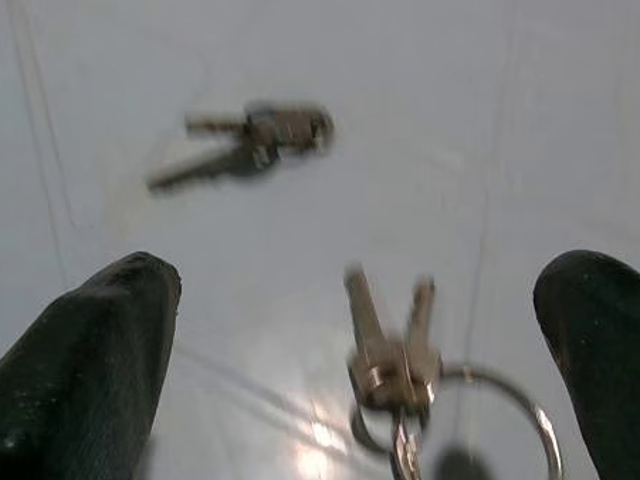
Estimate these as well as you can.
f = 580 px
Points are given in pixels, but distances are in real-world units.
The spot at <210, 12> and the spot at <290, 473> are 19.3 cm apart.
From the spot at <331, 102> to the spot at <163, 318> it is 14.0 cm.
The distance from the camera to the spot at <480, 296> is 16.8 cm.
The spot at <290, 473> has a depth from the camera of 13.1 cm.
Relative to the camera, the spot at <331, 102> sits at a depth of 21.6 cm.
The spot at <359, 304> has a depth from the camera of 16.1 cm.
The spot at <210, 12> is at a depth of 24.4 cm.
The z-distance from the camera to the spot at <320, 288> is 16.2 cm.
